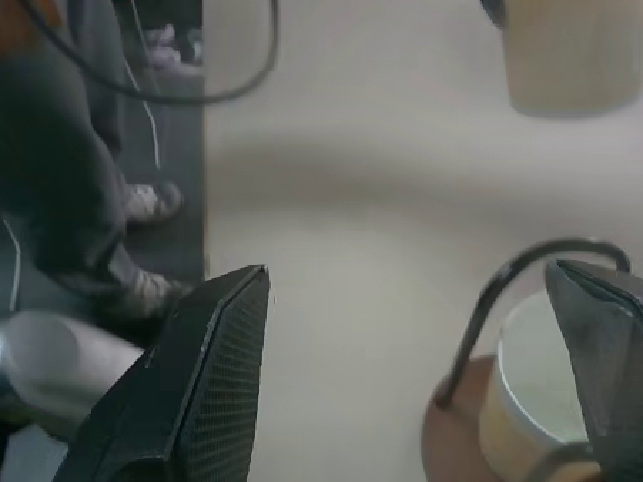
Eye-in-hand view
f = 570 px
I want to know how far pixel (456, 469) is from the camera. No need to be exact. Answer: 28 cm from the camera.
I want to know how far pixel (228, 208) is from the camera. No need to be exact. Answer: 41 cm from the camera.
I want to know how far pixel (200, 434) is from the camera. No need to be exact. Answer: 7 cm from the camera.
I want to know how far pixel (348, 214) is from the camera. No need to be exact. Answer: 39 cm from the camera.
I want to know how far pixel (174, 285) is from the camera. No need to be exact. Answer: 112 cm from the camera.
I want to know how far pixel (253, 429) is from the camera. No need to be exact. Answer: 9 cm from the camera.
